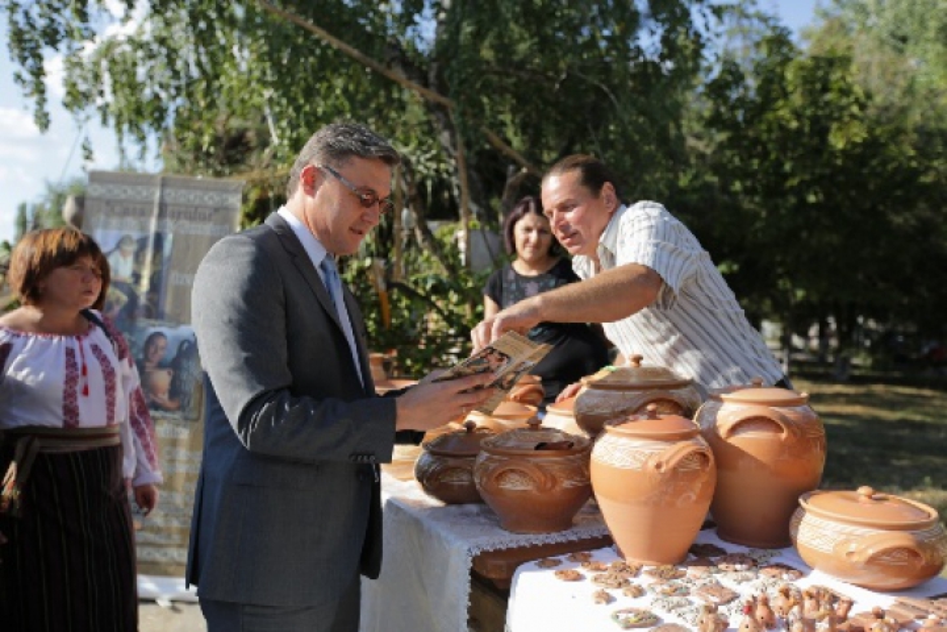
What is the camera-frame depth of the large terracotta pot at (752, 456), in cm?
169.1
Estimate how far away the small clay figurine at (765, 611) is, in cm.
133.8
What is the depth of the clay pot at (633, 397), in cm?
198.2
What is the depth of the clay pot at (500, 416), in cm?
247.1
